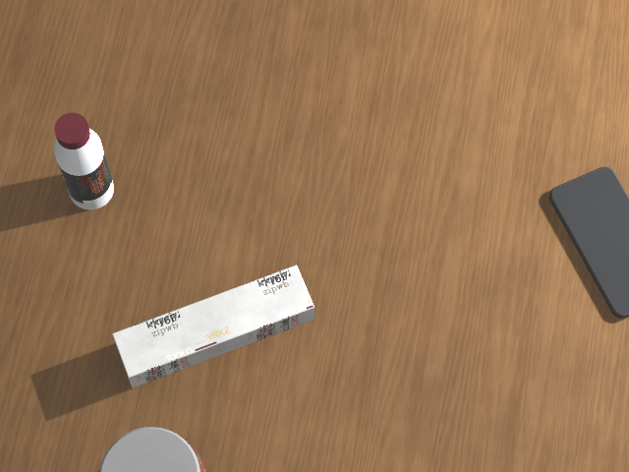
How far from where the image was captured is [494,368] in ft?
4.680

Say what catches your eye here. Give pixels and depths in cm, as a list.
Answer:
- bottle (83, 162): 138.6 cm

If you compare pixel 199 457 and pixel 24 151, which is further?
pixel 24 151

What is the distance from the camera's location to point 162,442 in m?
1.253

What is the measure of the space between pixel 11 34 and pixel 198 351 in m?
0.397

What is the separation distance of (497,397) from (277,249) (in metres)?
0.250

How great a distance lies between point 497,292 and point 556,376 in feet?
0.315

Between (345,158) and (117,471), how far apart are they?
41.5cm

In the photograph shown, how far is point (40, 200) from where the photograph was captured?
4.871 ft

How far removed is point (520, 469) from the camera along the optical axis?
1392 mm

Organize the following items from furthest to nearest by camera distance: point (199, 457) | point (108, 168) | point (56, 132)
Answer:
point (108, 168) → point (56, 132) → point (199, 457)

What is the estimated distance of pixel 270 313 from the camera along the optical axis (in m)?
1.406

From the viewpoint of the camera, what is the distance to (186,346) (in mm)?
1394

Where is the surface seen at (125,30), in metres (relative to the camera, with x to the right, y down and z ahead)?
(-0.190, -0.206, 1.552)

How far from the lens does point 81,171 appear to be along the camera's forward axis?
1.396 metres

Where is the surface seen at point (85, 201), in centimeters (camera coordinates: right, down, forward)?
(-21.7, -3.3, 146.1)

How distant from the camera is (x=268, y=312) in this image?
1.406 metres

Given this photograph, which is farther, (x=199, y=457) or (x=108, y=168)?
(x=108, y=168)
